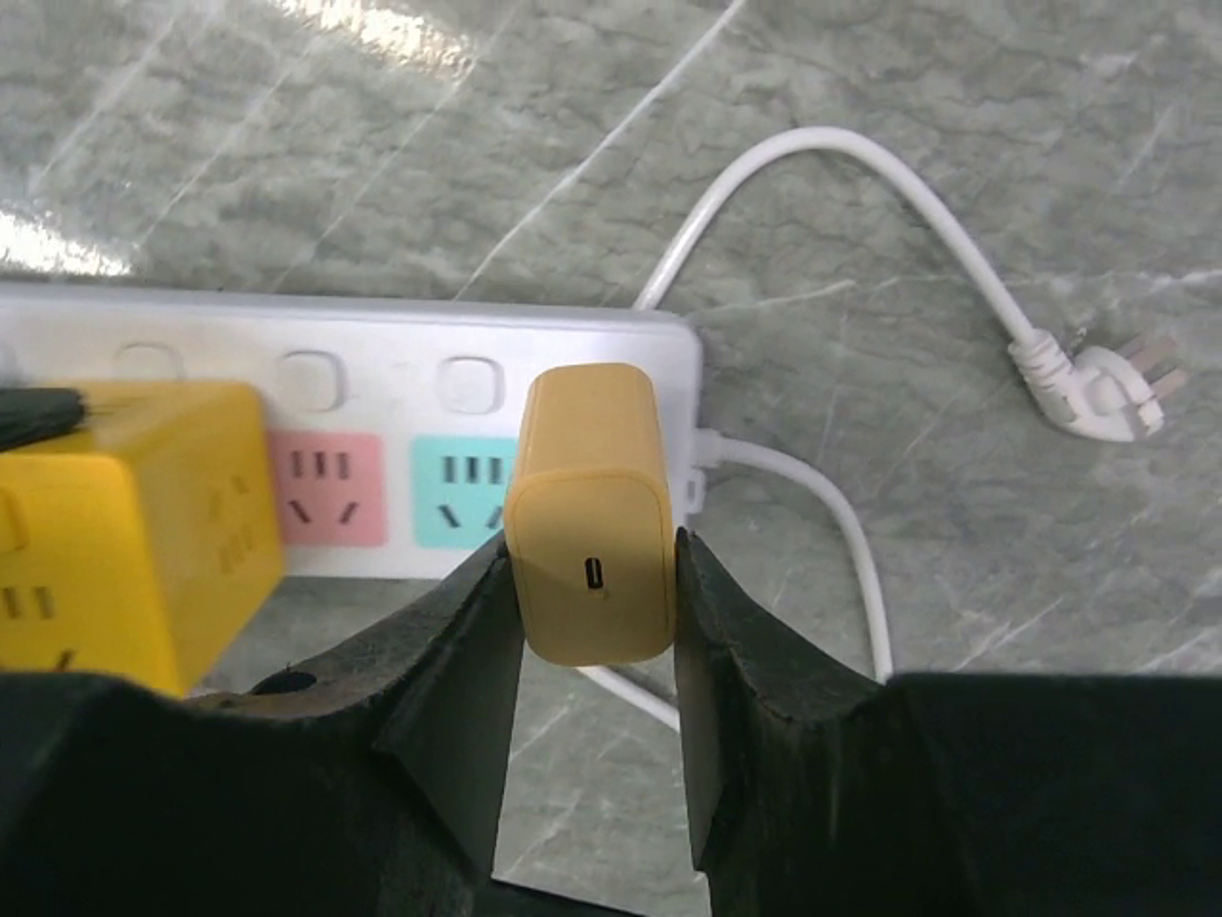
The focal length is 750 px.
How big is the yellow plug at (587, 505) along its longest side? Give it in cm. 5.8 cm.
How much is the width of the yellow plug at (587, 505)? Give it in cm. 2.7 cm.
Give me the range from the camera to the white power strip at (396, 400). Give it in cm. 19.9 cm.
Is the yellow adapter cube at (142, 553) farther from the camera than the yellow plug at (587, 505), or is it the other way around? The yellow adapter cube.
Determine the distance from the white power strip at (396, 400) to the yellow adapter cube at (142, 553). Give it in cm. 7.1 cm.
